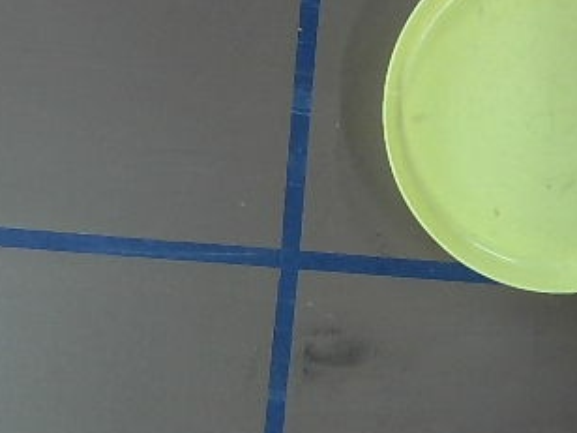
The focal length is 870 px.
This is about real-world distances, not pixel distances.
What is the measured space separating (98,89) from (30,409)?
17.2 centimetres

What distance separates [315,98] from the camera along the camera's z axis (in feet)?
1.477

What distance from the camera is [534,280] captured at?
45.5 cm

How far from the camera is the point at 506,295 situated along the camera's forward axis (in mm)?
467

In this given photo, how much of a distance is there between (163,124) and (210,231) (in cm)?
6.1

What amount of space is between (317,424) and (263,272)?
0.284 feet

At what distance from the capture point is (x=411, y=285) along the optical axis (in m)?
0.464

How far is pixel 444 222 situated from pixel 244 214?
4.11 inches

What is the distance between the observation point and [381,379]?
0.468m

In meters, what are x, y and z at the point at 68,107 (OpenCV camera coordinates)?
(-0.114, -0.056, 0.443)

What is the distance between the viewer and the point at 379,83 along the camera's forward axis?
45.2 cm

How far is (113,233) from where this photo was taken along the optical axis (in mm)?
451

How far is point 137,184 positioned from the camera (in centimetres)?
44.9

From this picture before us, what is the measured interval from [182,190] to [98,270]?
6.1 cm

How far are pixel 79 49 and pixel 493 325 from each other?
0.858ft

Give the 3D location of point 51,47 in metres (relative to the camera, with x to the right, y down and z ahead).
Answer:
(-0.122, -0.087, 0.439)

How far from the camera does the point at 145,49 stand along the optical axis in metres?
0.442

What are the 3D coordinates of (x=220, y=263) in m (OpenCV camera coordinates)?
(-0.036, 0.024, 0.456)
